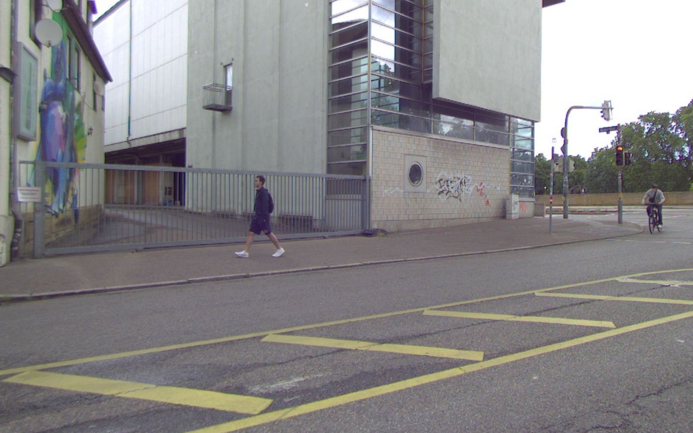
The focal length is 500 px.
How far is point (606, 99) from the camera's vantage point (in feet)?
98.1

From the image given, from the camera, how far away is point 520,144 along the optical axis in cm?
2462

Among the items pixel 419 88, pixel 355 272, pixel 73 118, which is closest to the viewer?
pixel 355 272

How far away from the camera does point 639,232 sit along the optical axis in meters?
15.7

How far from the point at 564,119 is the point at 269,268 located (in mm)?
21153

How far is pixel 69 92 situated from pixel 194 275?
36.8 ft

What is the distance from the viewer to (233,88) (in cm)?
2406

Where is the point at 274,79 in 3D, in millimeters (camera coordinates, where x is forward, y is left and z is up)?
(21250, 3075, 5659)

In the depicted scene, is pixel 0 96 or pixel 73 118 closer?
pixel 0 96

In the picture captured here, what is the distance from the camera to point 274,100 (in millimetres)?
21268

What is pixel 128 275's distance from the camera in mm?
9053

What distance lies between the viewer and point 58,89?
1508cm

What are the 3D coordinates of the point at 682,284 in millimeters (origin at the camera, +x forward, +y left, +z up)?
(7436, -5151, -1001)

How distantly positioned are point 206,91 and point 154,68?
449 inches

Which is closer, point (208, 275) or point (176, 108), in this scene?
point (208, 275)

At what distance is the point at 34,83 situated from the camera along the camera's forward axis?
1240 centimetres

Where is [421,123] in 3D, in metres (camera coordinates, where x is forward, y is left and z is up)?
(19.63, -3.03, 3.57)

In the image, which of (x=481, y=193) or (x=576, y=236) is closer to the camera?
(x=576, y=236)

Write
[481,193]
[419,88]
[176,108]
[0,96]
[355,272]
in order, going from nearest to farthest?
[355,272]
[0,96]
[419,88]
[481,193]
[176,108]

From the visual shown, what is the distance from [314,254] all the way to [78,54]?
13.1 m

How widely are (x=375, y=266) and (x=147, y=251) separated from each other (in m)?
5.30

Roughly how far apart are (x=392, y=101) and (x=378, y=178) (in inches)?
150

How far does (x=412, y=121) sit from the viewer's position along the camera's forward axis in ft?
63.5
